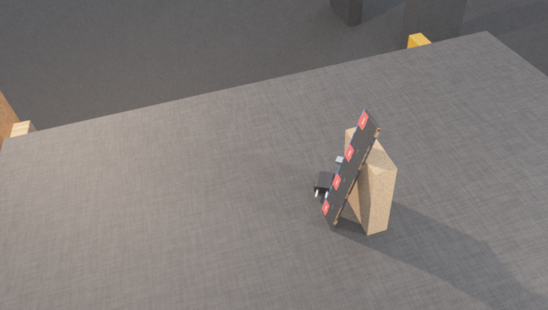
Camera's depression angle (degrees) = 44
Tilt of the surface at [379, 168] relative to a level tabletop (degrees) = 0
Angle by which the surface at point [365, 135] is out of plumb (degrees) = 18
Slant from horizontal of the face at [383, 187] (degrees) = 90
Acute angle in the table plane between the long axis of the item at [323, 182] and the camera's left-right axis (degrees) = 76
